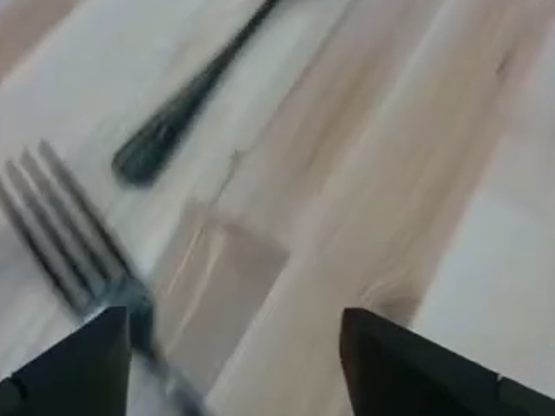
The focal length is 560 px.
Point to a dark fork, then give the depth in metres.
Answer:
[81, 252], 0.177 metres

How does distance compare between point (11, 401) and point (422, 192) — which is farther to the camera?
point (422, 192)

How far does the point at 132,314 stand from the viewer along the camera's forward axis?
0.170 metres

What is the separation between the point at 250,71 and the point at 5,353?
0.459 ft

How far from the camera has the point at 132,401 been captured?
0.157 m

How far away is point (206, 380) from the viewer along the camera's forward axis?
0.536ft

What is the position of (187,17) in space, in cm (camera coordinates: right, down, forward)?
(-3.9, -8.0, 23.5)

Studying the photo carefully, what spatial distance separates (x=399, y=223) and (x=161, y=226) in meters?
0.082

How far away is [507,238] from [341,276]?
0.061 metres

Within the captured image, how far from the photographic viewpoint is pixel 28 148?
19.3 cm

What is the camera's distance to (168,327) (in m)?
0.170

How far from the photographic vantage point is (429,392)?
78mm

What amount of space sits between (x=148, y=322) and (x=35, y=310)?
3.6cm

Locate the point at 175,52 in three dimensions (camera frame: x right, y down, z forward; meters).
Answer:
(-0.042, -0.063, 0.225)

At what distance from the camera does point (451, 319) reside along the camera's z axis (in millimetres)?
186

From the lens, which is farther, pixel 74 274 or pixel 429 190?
pixel 429 190

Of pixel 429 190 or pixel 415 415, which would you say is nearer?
pixel 415 415

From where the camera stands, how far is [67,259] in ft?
0.573
